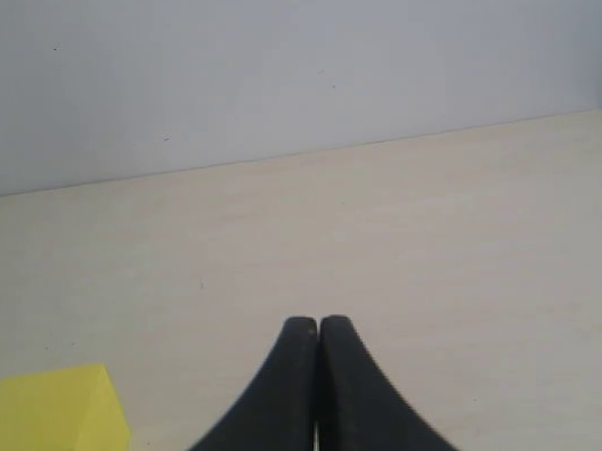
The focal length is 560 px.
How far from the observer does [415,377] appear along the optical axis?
35.0 centimetres

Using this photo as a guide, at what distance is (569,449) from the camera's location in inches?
11.61

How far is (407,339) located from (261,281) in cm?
13.7

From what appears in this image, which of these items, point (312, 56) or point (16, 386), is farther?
point (312, 56)

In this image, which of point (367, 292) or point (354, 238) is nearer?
point (367, 292)

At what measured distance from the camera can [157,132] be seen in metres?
0.668

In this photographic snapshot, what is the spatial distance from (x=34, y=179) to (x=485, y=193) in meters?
0.525

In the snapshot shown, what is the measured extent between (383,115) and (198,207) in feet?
0.797

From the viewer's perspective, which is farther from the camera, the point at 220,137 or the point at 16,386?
the point at 220,137

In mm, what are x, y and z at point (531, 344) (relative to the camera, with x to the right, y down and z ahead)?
(147, 76, 360)

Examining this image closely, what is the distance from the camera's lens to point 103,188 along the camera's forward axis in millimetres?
683

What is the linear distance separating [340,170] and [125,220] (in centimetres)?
23.7

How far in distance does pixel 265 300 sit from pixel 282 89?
0.967 feet

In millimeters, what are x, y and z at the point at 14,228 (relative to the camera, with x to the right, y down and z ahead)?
(-311, 3, 625)

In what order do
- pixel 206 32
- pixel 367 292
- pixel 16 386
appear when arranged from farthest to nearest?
1. pixel 206 32
2. pixel 367 292
3. pixel 16 386

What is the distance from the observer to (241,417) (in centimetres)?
7.9

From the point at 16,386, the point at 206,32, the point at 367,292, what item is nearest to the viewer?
the point at 16,386

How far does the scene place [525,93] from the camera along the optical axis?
0.655m

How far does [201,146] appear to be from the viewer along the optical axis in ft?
2.219

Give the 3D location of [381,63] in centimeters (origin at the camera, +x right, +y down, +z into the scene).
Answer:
(9.1, -18.4, 62.9)

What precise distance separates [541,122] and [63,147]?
56.9 centimetres

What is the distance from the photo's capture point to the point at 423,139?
66.8cm

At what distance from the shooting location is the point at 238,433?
7.5cm
